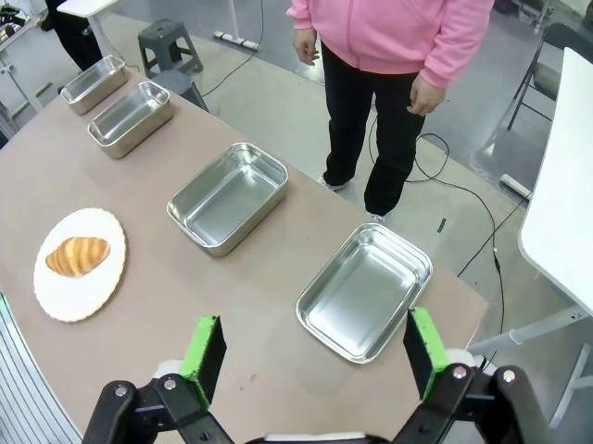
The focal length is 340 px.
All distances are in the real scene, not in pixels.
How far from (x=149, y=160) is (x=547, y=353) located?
175.3 centimetres

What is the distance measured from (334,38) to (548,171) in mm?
621

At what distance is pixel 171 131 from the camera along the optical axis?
2.161 ft

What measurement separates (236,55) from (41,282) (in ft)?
7.473

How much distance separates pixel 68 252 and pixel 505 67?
3084 mm

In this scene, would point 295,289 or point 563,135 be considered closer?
point 295,289

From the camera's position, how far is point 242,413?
0.409 meters

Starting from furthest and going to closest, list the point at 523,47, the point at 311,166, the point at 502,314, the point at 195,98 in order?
1. the point at 523,47
2. the point at 311,166
3. the point at 195,98
4. the point at 502,314

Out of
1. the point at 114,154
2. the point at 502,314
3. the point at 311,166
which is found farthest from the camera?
the point at 311,166

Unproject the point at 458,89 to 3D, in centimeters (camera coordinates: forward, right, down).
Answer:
(202.2, 113.9, -99.0)

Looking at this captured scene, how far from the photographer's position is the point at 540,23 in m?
2.595

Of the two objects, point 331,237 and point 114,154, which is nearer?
point 331,237

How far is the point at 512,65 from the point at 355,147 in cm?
212.0

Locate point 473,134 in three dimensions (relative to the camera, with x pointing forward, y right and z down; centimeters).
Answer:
(181.6, 109.4, -58.9)

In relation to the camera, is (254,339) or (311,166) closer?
(254,339)

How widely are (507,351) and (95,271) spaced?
1.558m

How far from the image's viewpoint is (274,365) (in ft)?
1.447

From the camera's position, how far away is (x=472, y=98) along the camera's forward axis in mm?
1976

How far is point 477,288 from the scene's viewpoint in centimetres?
137.7

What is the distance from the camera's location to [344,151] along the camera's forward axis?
137.0 centimetres

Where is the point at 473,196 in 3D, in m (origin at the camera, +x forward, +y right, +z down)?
(1.604, 0.939, -0.175)

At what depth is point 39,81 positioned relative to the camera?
2.392 metres

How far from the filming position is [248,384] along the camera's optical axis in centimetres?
43.0
